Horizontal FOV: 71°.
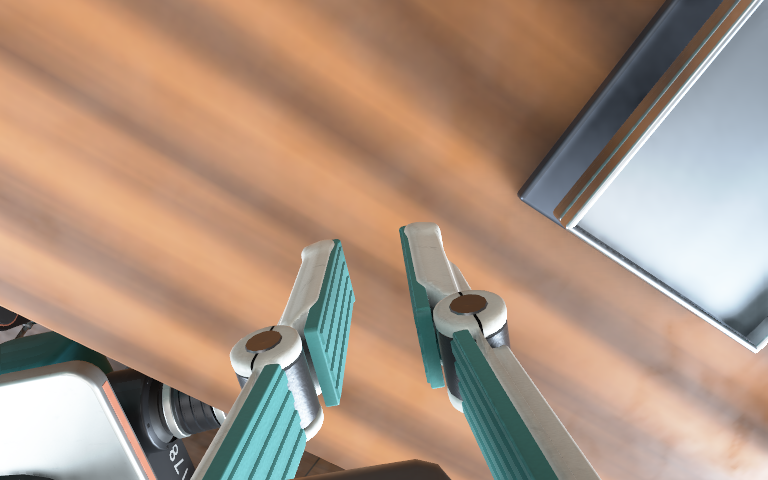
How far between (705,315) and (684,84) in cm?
9.0

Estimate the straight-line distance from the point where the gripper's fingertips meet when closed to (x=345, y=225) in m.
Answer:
0.073

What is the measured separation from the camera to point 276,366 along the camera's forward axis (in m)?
0.120

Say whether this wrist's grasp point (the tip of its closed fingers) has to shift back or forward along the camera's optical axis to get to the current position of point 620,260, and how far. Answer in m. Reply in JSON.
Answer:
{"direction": "forward", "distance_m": 0.026}

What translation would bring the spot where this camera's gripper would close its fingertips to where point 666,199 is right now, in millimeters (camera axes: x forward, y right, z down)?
(26, 106, -30)

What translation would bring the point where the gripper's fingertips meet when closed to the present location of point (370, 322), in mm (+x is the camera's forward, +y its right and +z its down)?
(88, -4, 25)

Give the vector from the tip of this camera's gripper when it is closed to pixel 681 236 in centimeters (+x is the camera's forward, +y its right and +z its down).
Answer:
(3.1, 11.4, -1.6)

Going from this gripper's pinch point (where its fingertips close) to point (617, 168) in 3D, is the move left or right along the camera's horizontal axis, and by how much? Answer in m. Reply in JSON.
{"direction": "right", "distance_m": 0.082}

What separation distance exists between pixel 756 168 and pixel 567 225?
71 millimetres

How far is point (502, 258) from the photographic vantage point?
0.248 metres

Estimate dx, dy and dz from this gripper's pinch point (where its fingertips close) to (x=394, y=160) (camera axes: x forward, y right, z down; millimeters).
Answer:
(57, 7, -49)

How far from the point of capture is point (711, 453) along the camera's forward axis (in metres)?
0.294

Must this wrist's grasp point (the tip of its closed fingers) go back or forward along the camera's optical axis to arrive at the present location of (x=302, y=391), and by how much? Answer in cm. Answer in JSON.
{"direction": "back", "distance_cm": 4.4}

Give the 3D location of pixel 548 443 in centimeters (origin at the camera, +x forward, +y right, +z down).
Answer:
(8.4, 2.6, 3.2)

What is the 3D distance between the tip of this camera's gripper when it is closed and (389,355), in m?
0.104

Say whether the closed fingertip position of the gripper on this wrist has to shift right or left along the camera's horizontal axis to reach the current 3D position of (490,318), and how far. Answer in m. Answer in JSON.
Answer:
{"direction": "right", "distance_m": 0.026}

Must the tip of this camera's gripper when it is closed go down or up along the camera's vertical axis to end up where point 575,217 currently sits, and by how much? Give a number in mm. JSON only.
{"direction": "up", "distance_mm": 23}

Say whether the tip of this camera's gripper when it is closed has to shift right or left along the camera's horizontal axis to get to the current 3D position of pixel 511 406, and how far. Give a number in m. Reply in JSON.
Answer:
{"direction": "right", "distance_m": 0.024}

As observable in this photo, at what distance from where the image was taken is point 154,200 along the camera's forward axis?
0.235m

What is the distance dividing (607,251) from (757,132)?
6.5 cm
